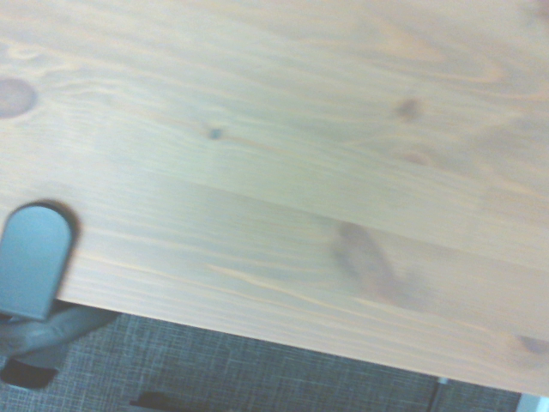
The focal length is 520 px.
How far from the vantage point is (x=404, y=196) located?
0.337m

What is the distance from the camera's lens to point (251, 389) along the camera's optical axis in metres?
1.135

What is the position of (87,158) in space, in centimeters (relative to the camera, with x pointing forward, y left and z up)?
(30.5, 10.9, 2.5)

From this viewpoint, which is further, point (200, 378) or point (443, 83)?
point (200, 378)

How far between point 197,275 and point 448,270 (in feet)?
0.542

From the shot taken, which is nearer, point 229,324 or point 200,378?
point 229,324

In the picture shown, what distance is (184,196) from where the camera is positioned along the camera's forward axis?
0.316m

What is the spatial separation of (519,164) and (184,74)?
0.726ft

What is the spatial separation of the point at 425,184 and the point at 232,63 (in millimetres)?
145

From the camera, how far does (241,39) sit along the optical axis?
11.89 inches

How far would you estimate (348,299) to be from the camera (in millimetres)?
342

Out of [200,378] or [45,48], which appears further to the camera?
[200,378]

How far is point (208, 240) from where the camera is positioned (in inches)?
12.74

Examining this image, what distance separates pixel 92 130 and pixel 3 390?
983 mm

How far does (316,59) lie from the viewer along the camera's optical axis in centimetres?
31.1

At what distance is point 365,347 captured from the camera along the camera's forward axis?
350mm

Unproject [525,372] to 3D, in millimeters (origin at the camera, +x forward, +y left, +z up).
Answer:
(370, -176, -120)

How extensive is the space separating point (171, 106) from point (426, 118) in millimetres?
158

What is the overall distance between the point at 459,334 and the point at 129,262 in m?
0.224

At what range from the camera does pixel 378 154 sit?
0.329m

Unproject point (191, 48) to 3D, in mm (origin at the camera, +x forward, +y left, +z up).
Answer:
(300, 48, 88)
